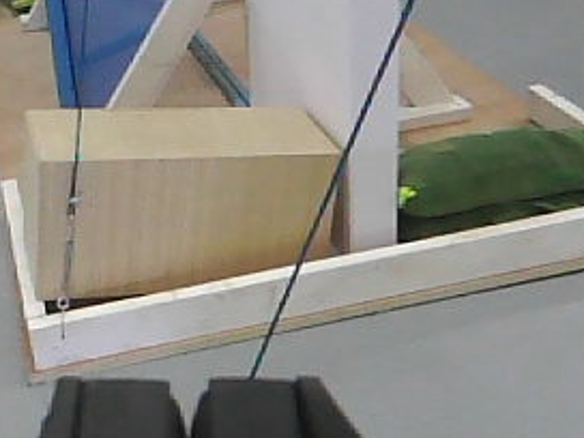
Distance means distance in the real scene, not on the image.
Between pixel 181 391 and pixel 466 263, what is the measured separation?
1.764 feet

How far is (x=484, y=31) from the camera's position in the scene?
304.1 centimetres

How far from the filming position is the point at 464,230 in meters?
1.83

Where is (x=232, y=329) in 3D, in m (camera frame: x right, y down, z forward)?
(-0.096, 0.178, 1.712)

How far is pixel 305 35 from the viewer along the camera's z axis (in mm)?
1818

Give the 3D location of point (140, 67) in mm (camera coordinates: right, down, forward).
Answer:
(-309, -310, 2143)

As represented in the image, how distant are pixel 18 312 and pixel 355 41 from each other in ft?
2.44

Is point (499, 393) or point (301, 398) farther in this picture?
point (499, 393)

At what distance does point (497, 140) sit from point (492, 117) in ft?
1.78

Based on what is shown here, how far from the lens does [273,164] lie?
1.69m

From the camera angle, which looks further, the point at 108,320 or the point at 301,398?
the point at 108,320

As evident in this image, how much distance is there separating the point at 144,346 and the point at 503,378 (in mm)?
545

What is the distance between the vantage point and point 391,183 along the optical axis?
1735 millimetres

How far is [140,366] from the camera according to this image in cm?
162.6

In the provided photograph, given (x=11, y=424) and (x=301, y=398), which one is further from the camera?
(x=11, y=424)

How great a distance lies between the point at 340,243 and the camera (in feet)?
5.91

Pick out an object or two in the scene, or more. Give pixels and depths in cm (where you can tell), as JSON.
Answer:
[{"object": "taut cable", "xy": [385, 65]}, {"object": "wooden box", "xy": [174, 200], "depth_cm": 166.2}]

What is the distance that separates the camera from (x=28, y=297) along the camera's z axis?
1.68m
